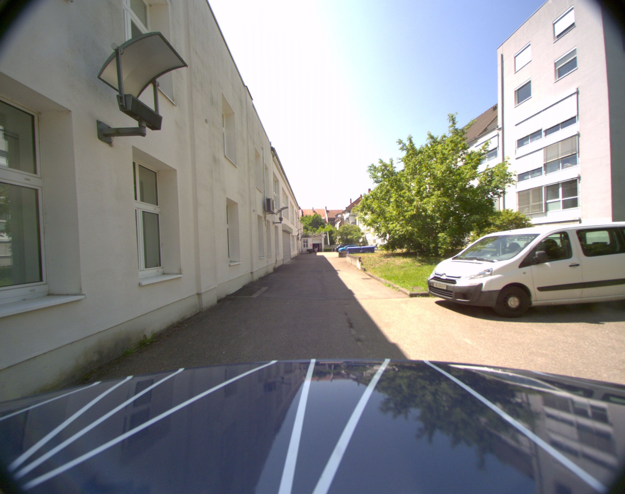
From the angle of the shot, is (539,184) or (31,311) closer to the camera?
(31,311)

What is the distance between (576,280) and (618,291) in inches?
38.7

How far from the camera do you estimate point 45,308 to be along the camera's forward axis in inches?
105

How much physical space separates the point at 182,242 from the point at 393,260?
10.7 m

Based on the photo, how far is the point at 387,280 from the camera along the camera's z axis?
28.1 feet

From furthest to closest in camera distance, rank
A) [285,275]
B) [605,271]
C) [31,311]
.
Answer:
[285,275] → [605,271] → [31,311]

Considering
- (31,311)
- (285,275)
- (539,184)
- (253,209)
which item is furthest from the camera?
(539,184)

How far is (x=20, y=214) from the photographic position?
8.88 feet

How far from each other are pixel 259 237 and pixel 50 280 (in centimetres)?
969

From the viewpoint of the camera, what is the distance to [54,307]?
2.67 m

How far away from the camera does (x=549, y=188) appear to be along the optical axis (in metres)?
18.0

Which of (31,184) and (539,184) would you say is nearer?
(31,184)

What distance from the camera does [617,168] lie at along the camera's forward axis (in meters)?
14.2

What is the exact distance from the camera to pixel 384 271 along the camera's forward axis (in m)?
10.5

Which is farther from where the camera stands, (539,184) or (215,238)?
(539,184)

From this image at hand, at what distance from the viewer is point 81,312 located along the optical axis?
2731 mm

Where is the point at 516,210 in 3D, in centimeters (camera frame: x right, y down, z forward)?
(1590, -307, 1721)

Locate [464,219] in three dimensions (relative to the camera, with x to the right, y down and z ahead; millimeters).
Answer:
(8268, -1630, 12080)

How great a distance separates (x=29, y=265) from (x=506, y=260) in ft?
24.3

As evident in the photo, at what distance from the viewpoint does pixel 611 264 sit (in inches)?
177

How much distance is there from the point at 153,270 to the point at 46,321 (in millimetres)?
2345

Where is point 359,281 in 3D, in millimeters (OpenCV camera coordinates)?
(1925, 1333, 9246)

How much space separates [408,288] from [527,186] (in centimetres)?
2117
